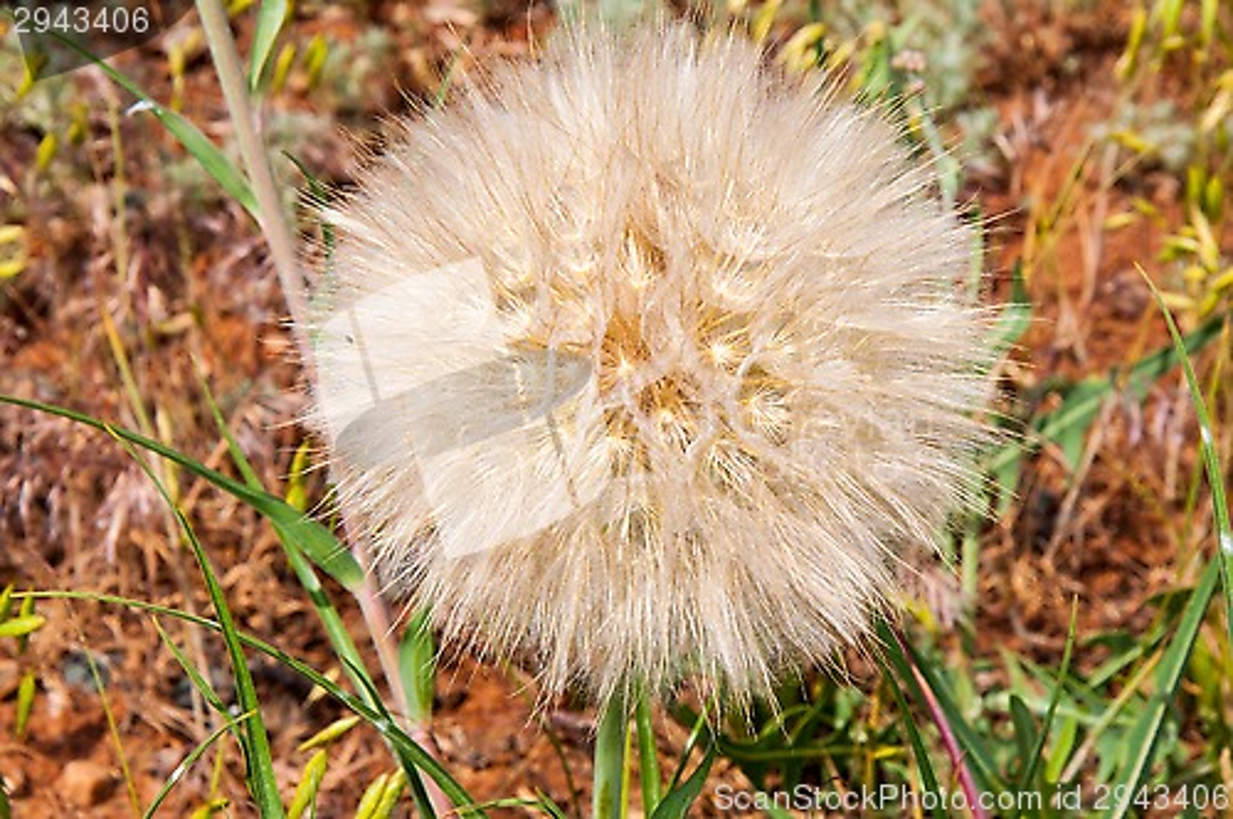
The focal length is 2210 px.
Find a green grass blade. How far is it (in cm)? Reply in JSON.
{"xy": [297, 558], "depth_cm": 35.1}
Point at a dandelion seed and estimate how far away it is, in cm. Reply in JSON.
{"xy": [649, 366], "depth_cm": 32.0}
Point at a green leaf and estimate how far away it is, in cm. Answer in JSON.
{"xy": [181, 134], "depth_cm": 34.6}
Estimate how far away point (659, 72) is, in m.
0.336
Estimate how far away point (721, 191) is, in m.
0.331
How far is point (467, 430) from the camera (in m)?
0.322
